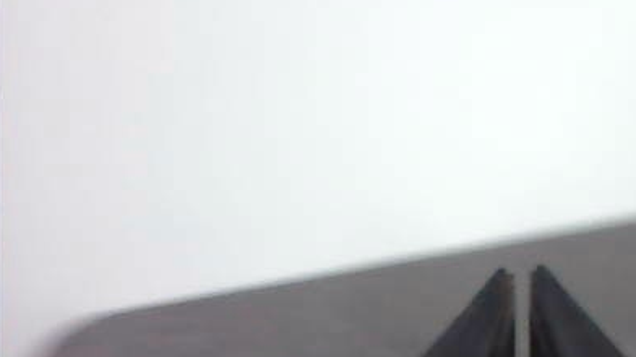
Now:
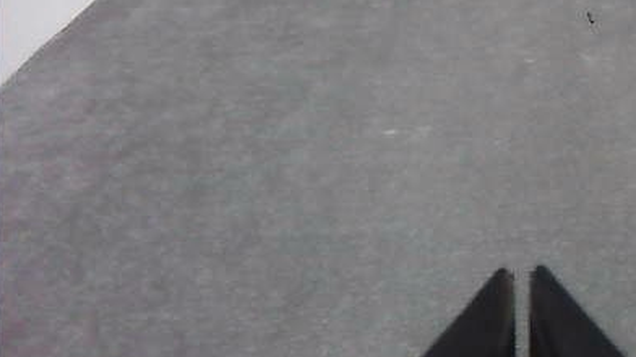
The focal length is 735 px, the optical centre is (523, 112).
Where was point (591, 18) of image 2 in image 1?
out of view
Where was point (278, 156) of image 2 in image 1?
out of view
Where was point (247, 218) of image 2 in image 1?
out of view
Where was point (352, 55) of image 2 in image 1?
out of view
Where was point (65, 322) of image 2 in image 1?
out of view
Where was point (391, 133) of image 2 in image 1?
out of view
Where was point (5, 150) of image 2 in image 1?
out of view
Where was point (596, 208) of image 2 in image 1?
out of view
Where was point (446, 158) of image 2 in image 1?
out of view
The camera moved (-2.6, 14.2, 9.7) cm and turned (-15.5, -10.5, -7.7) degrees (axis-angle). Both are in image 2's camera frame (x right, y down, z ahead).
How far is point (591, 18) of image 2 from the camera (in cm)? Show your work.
In image 1: out of view, so can't triangulate
Estimated depth ~ 47.2 cm
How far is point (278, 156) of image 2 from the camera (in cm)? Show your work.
In image 1: out of view, so can't triangulate
Estimated depth ~ 35.2 cm
